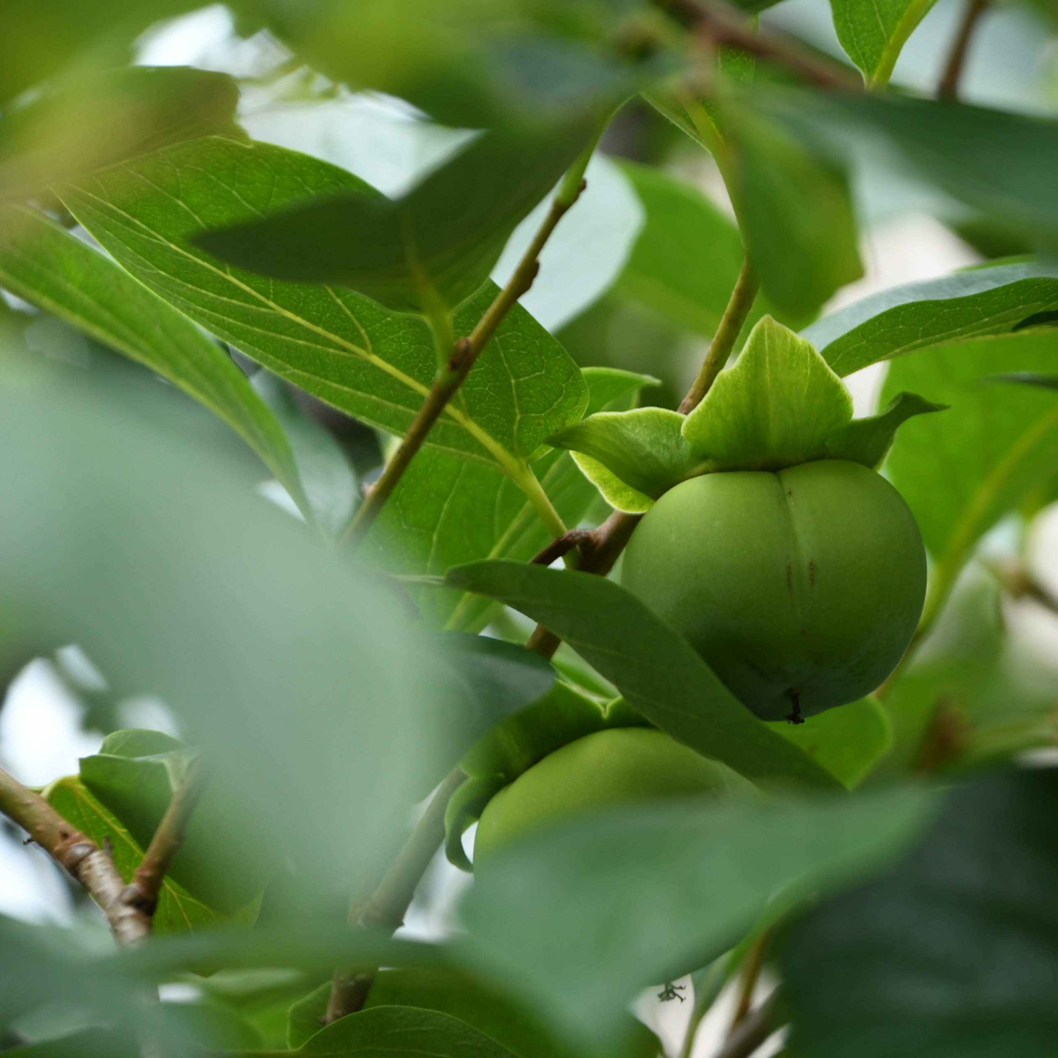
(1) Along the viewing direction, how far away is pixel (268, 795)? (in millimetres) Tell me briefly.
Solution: Measured from the camera, pixel (268, 795) is 208 mm away.
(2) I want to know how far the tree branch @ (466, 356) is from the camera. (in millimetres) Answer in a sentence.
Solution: From where the picture was taken, the tree branch @ (466, 356) is about 317 mm away.
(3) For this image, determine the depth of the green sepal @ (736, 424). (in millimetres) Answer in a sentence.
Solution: From the lens, the green sepal @ (736, 424) is about 337 mm away.
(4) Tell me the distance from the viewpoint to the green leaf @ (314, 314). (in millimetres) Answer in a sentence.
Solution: The green leaf @ (314, 314) lies at roughly 336 mm from the camera.
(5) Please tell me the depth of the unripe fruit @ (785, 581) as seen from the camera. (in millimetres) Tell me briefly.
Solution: The camera depth at the unripe fruit @ (785, 581) is 319 mm.
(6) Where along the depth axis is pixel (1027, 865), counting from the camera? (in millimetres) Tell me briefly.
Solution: In camera coordinates, pixel (1027, 865) has a depth of 275 mm.
